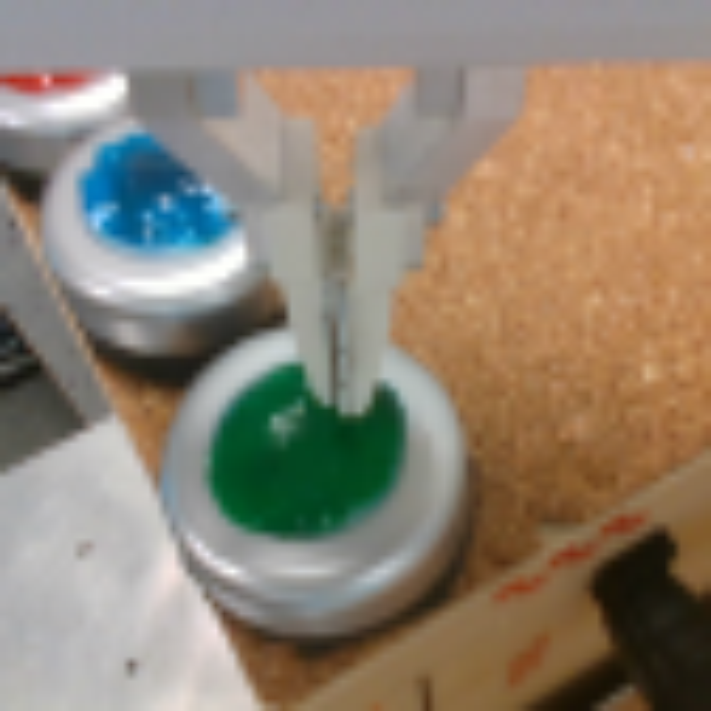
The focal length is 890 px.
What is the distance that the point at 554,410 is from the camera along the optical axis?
0.751ft

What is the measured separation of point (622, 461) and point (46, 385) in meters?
1.618

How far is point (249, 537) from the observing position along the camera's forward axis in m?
0.182

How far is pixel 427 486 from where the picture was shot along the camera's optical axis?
0.185 meters

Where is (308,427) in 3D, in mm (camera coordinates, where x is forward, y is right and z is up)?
(184, -11, -15)

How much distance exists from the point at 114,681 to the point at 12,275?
752 millimetres

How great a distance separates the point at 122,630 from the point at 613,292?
518mm

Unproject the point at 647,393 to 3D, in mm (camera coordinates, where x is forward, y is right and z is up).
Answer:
(229, 72, -9)

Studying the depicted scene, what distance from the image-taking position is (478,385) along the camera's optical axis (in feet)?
0.771

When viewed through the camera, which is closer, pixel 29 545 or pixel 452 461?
pixel 452 461

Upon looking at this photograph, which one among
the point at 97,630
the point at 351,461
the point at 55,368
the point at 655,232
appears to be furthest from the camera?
the point at 55,368

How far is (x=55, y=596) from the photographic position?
66.7 centimetres

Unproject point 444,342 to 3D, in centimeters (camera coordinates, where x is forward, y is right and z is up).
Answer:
(24.3, 2.2, 0.4)

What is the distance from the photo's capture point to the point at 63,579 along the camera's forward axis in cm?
67.3

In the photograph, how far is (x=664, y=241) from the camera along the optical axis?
9.94 inches

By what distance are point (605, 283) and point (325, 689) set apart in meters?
0.130

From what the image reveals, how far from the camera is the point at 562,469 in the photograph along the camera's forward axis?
0.221 m

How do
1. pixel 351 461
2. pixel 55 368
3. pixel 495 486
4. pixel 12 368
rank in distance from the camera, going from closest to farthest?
pixel 351 461 → pixel 495 486 → pixel 55 368 → pixel 12 368

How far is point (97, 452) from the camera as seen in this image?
0.726m

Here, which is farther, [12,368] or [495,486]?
[12,368]

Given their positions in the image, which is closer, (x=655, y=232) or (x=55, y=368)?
(x=655, y=232)

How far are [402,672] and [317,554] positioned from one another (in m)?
0.069

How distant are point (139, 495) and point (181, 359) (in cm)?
50.3
